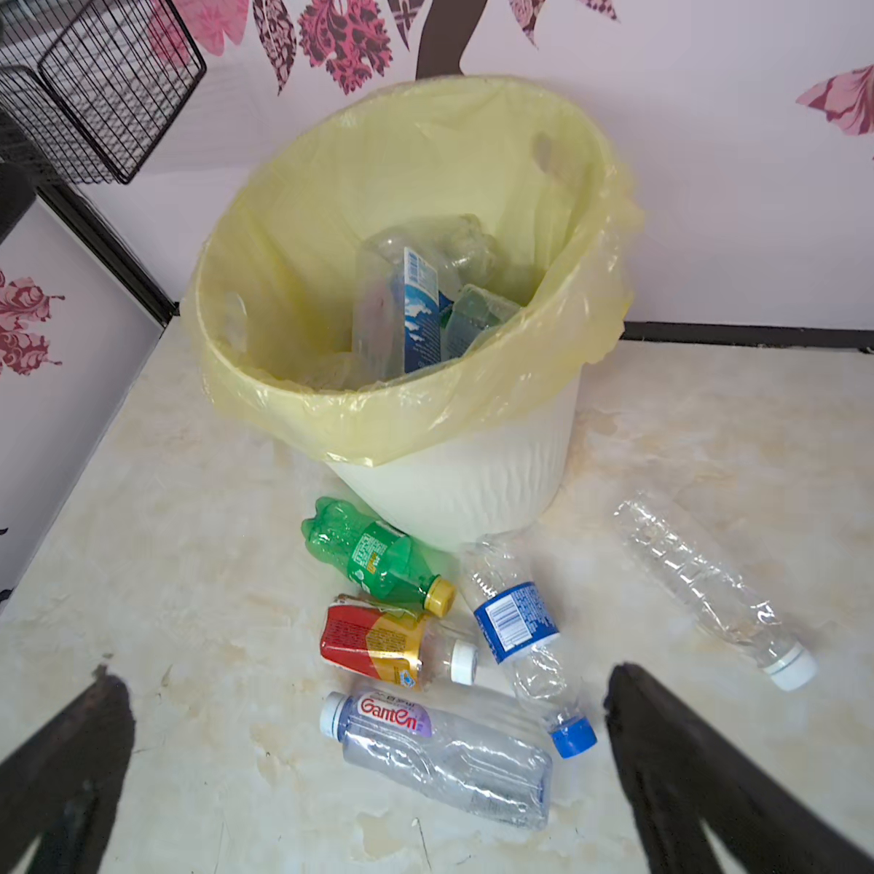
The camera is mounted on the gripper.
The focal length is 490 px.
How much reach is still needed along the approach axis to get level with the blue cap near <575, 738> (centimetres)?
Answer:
15.8 centimetres.
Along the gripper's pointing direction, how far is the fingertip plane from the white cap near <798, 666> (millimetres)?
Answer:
167 millimetres.
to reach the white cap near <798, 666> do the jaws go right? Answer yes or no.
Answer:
Yes.
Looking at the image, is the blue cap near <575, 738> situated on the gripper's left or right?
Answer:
Right.
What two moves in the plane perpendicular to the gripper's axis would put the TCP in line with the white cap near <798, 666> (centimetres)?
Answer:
Right by 30.4 centimetres, down by 21.3 centimetres.
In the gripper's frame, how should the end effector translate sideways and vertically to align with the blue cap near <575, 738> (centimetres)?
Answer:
Right by 15.5 centimetres, down by 27.3 centimetres.
